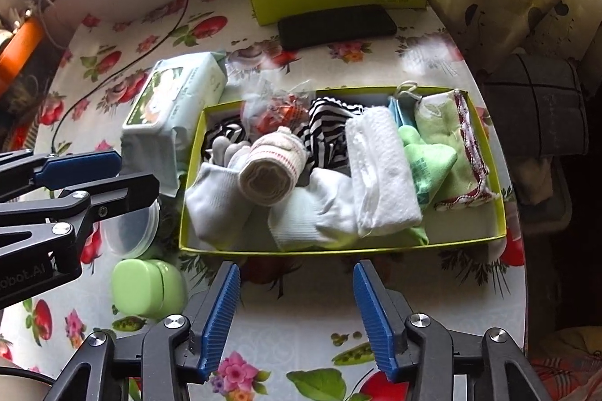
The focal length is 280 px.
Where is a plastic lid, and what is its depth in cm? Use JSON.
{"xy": [129, 234], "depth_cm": 21.3}
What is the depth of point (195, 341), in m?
0.068
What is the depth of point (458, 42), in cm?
35.7
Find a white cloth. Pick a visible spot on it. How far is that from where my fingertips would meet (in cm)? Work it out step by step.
Where the fingertips would meet: pixel (296, 272), depth ≈ 12.9 cm
White cloth: pixel (383, 185), depth ≈ 19.6 cm
Ahead = object depth - fingertip depth = 19.6 - 12.9 = 6.7 cm
Right of the fingertips ≈ 6.5 cm
Down from the fingertips ≈ -4.4 cm
Straight-line distance = √(ahead² + right² + down²) = √(6.7² + 6.5² + (-4.4)²) = 10.3 cm
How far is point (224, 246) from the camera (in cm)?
22.2
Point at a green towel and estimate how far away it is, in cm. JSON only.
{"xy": [430, 161], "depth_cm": 19.9}
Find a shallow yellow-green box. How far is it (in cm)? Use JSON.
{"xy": [483, 222], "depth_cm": 21.1}
